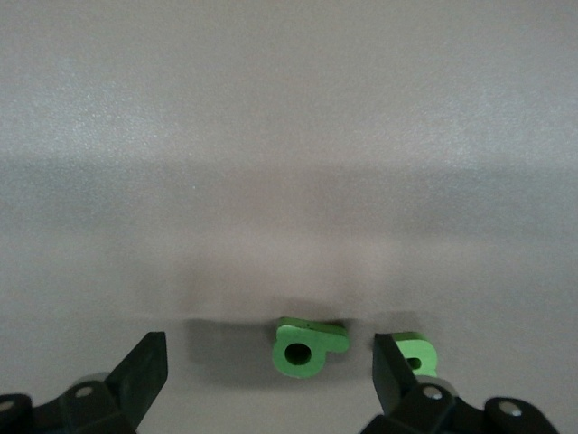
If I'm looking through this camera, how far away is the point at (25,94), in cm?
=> 14.4 cm.
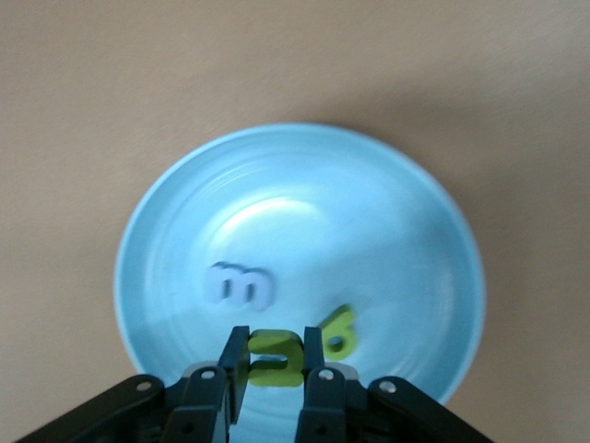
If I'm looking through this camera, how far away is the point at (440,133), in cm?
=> 19.2 cm.
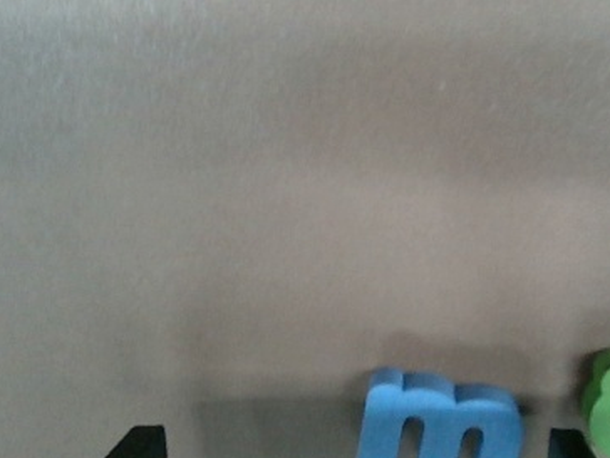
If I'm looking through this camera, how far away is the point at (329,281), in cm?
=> 14.8 cm.
